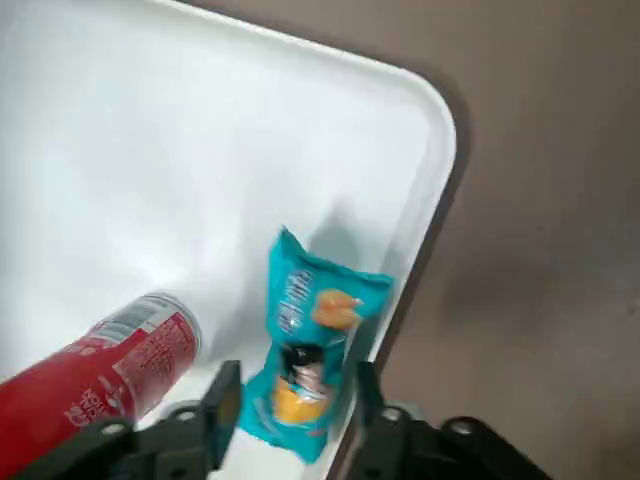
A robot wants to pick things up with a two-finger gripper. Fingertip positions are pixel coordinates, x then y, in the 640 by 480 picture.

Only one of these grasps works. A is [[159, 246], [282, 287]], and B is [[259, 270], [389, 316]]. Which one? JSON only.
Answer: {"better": "B", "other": "finger_hits_object"}

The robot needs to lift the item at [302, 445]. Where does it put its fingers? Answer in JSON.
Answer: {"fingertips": [[254, 320], [370, 365]]}

